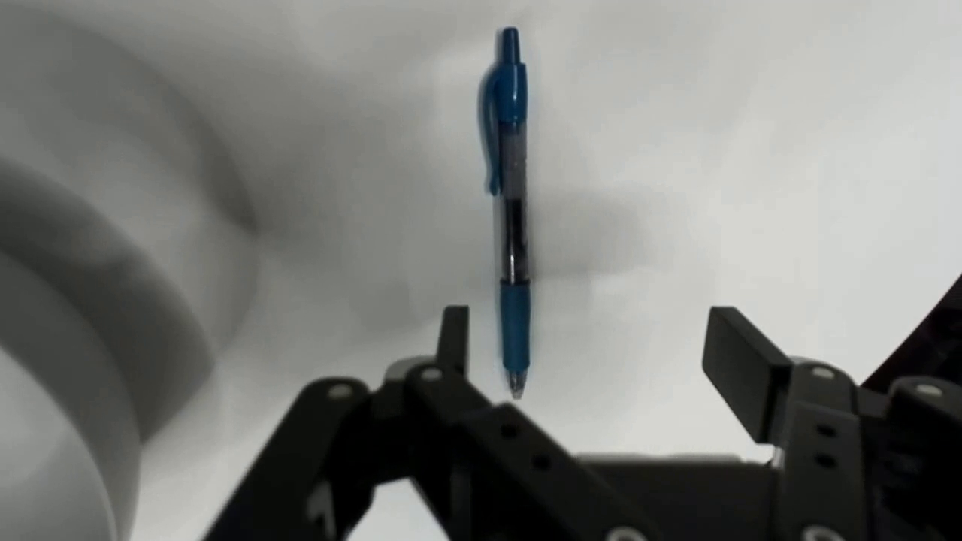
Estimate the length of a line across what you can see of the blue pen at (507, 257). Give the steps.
True size ≈ 13.7 cm
Endpoints: (503, 30), (510, 387)
Size in the image = √((510 − 503)² + (387 − 30)²) = 357 px
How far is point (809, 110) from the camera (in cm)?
21.6
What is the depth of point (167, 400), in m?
0.206
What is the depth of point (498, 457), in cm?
8.7
